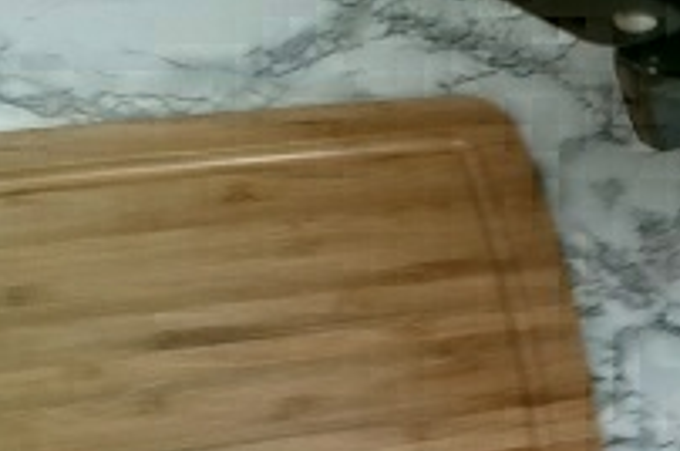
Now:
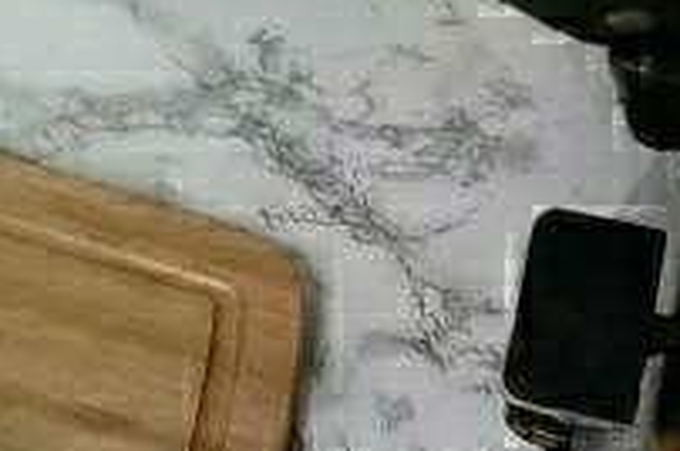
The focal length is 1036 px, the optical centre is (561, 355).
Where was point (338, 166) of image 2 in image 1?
[477, 25]
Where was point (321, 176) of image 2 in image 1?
[469, 38]
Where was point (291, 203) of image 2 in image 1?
[457, 69]
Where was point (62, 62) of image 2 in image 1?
[235, 31]
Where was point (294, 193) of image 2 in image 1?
[455, 60]
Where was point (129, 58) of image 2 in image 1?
[282, 8]
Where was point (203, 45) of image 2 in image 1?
out of view
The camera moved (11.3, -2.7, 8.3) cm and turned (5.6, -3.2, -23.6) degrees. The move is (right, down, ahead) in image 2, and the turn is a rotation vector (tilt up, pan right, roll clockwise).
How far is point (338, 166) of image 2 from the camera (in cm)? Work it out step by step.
Same point in image 1: (477, 25)
Lens distortion: small
Corrected for the turn = (477, 25) rotated by (-5.6, 3.2, 23.6) degrees = (650, 136)
Parallax in x = 650 - 338 = 312 px
Pixels from centre = 650 - 561 = 89 px
Depth = (focal length * move right - pixels from centre * move ahead) / parallax = (1036 * 11.3 - 89 * 8.3) / 312 = (11706.8 - 738.7) / 312 = 10968.1 / 312 = 35.2 cm
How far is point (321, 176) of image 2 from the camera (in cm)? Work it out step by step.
Same point in image 1: (469, 38)
Lens distortion: small
Corrected for the turn = (469, 38) rotated by (-5.6, 3.2, 23.6) degrees = (638, 145)
Parallax in x = 638 - 321 = 317 px
Pixels from centre = 638 - 561 = 77 px
Depth = (focal length * move right - pixels from centre * move ahead) / parallax = (1036 * 11.3 - 77 * 8.3) / 317 = (11706.8 - 639.1) / 317 = 11067.7 / 317 = 34.9 cm
